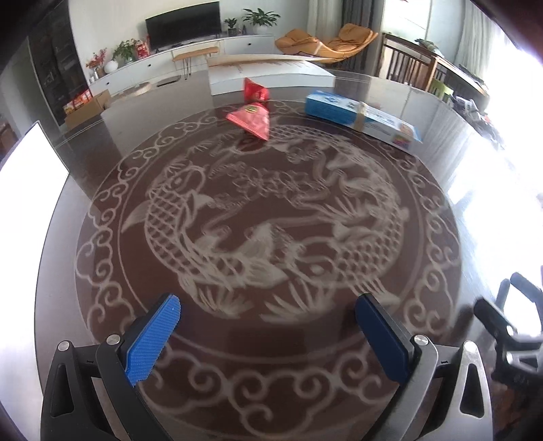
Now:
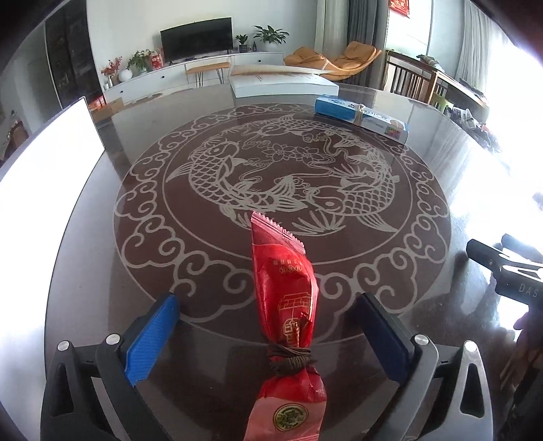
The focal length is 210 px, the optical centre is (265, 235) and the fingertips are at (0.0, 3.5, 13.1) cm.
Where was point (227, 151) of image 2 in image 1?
[190, 184]
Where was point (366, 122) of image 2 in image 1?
[369, 127]
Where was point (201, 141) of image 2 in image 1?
[162, 166]
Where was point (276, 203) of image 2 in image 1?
[246, 272]
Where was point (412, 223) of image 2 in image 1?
[418, 282]
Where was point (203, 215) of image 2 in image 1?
[161, 287]
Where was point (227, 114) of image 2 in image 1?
[197, 121]
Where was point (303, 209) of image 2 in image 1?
[281, 281]
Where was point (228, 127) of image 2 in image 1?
[196, 142]
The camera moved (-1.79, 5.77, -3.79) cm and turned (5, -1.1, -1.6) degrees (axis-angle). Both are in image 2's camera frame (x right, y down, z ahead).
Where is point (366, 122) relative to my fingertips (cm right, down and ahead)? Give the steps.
Same point in image 1: (369, 127)
Lens distortion: too large to triangulate
Depth ≈ 23.8 cm
Right of the camera ≈ 14.1 cm
Down from the camera ≈ -15.9 cm
From the fingertips = (right, down, depth) - fingertips = (14.1, -15.9, 23.8) - (0.0, 3.5, 13.1) = (14.1, -19.4, 10.7) cm
Between the fingers? no
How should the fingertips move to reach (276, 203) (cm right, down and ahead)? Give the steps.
Same point in image 1: (246, 272)
Lens distortion: small
With the camera's turn undone = (246, 272) rotated by (-5, 1.1, 1.6) degrees = (248, 291)
Disparity in y = 291 - 203 = 88 px
Pixels from centre = 291 - 235 = 56 px
Depth = (focal length * move down - pixels from centre * move ahead) / disparity = (210 * 5.77 - 56 * (-3.79)) / 88 = (1211.7 - (-212.24)) / 88 = 1423.94 / 88 = 16.2 cm
Right of the camera = (x - centre x) * depth / focal length = (276 - 265) * 16.2 / 210 = 0.8 cm
Down from the camera = (y - centre y) * depth / focal length = (203 - 235) * 16.2 / 210 = -2.5 cm
From the fingertips = (right, down, depth) - fingertips = (0.8, -2.5, 16.2) - (0.0, 3.5, 13.1) = (0.8, -6.0, 3.1) cm
Between the fingers? no
